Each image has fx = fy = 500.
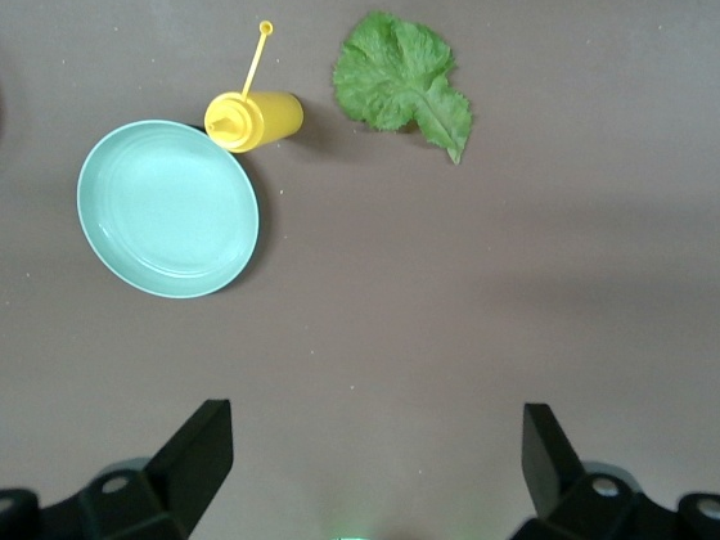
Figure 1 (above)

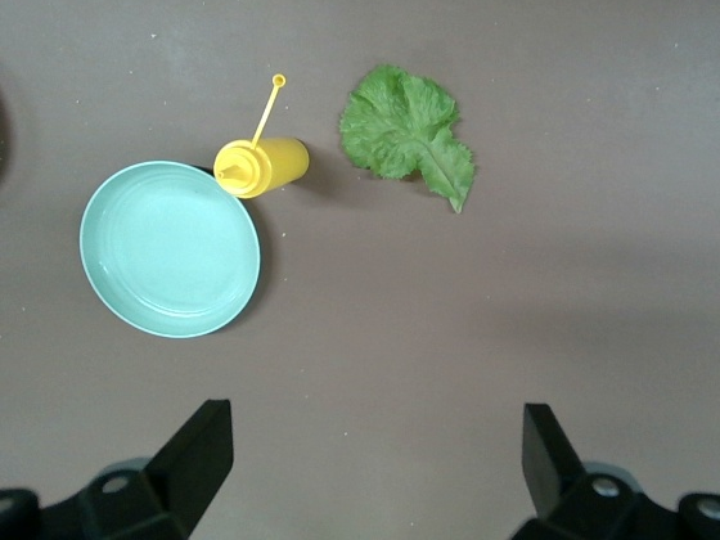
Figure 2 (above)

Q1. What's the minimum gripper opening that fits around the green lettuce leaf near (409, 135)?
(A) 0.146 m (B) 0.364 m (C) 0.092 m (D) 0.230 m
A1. (A) 0.146 m

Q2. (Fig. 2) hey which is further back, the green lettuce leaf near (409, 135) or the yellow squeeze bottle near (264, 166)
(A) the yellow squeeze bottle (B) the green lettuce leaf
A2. (B) the green lettuce leaf

